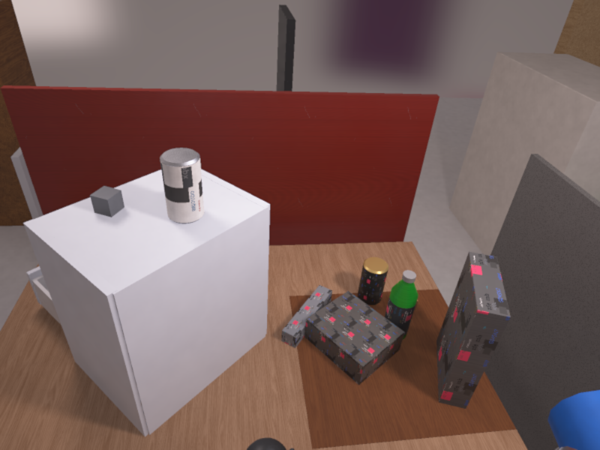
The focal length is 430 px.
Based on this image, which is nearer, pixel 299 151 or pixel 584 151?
pixel 299 151

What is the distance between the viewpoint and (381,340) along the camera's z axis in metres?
0.985

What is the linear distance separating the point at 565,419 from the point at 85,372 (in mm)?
904

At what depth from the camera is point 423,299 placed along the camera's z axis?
1199 millimetres

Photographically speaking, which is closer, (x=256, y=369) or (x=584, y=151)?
(x=256, y=369)

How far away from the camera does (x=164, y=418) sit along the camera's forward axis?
86.0 cm

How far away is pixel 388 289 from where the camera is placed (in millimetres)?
1226

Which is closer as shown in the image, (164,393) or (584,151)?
(164,393)

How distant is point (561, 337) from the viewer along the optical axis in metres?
1.190

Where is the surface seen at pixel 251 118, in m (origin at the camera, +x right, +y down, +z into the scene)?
(-0.134, -0.294, 1.196)

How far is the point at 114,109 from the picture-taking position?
113.4 cm

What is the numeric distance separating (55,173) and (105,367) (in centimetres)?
66.5

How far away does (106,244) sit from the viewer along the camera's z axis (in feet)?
2.359

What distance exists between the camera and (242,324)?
0.949 m

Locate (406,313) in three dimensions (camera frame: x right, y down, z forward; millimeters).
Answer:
(252, 208, 1016)

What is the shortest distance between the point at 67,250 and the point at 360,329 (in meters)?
0.636

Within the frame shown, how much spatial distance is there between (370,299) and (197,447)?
1.803 feet
